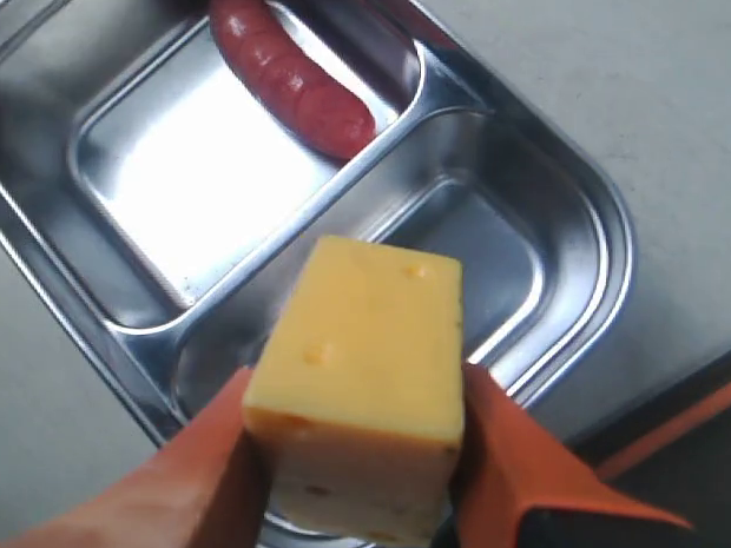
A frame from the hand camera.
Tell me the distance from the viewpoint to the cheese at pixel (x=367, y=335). Around 9.9 centimetres.
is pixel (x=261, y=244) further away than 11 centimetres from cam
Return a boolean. True
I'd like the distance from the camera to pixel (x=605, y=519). Around 6.8 centimetres.
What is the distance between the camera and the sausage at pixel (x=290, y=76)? Around 21.9 centimetres.
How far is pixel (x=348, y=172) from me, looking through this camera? Around 18.9 centimetres.
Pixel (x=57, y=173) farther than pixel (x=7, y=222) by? Around 5.0 centimetres.
